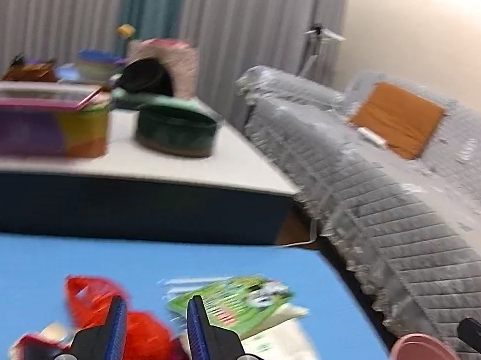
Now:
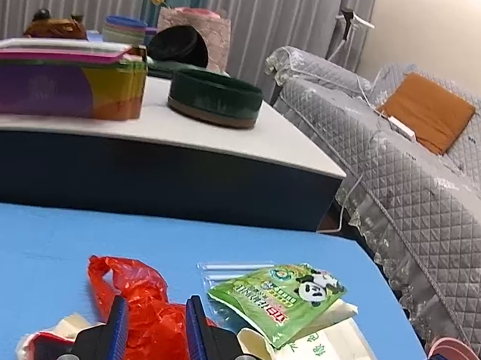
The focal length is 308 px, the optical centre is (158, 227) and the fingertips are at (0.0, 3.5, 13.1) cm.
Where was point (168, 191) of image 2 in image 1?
[134, 218]
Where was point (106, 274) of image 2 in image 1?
[82, 289]
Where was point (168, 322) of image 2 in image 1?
[139, 327]
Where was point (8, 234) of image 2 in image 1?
out of view
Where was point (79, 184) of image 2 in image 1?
[56, 215]
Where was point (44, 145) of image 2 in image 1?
[25, 183]
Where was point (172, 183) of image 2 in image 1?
[136, 211]
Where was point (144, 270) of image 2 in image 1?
[110, 286]
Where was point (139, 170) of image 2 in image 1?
[107, 201]
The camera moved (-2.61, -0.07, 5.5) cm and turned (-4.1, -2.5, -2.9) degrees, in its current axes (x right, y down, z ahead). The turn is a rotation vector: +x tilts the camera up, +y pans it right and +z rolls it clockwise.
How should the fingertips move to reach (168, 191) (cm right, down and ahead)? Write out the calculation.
Same point in image 1: (134, 218)
Lens distortion: small
Corrected for the turn = (134, 218) rotated by (4.1, 2.5, 2.9) degrees = (148, 195)
Disparity in x = 148 - 168 = -20 px
Pixels from centre = 148 - 158 = -10 px
Depth = (focal length * move right - pixels from centre * move ahead) / disparity = (308 * (-2.61) - (-10) * 5.5) / (-20) = (-803.88 - (-55)) / (-20) = -748.88 / (-20) = 37.4 cm
Right of the camera = (x - centre x) * depth / focal length = (168 - 158) * 37.4 / 308 = 1.2 cm
Down from the camera = (y - centre y) * depth / focal length = (191 - 227) * 37.4 / 308 = -4.4 cm
From the fingertips = (right, down, depth) - fingertips = (1.2, -4.4, 37.4) - (0.0, 3.5, 13.1) = (1.2, -7.9, 24.3) cm
If I closed now, would that point be between the fingertips? no
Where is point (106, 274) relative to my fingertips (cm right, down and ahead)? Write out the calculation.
Same point in image 1: (82, 289)
Lens distortion: too large to triangulate
Depth: about 27.0 cm
Right of the camera = (x - centre x) * depth / focal length = (106 - 158) * 27.0 / 308 = -4.6 cm
Down from the camera = (y - centre y) * depth / focal length = (274 - 227) * 27.0 / 308 = 4.1 cm
From the fingertips = (right, down, depth) - fingertips = (-4.6, 4.1, 27.0) - (0.0, 3.5, 13.1) = (-4.6, 0.6, 13.9) cm
If I closed now, would that point be between the fingertips? no
